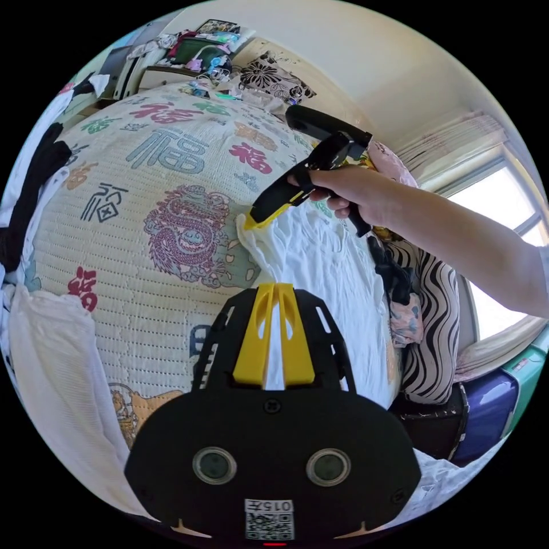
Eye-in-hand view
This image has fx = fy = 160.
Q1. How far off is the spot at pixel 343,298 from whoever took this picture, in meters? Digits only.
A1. 0.411

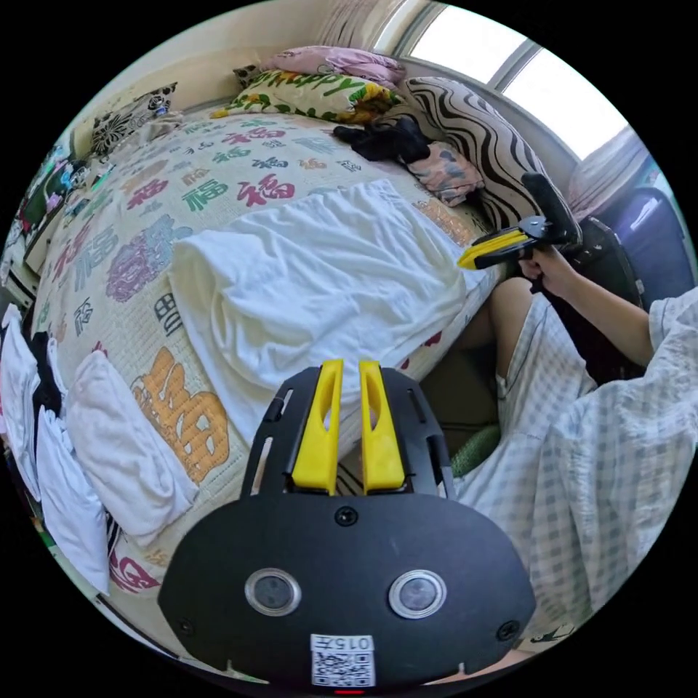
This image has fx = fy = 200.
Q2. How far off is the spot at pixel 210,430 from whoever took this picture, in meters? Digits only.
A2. 0.222

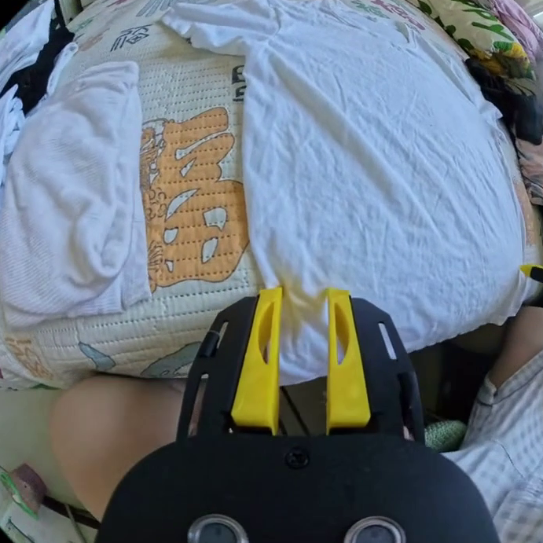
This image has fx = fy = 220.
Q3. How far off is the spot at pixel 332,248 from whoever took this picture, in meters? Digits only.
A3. 0.209

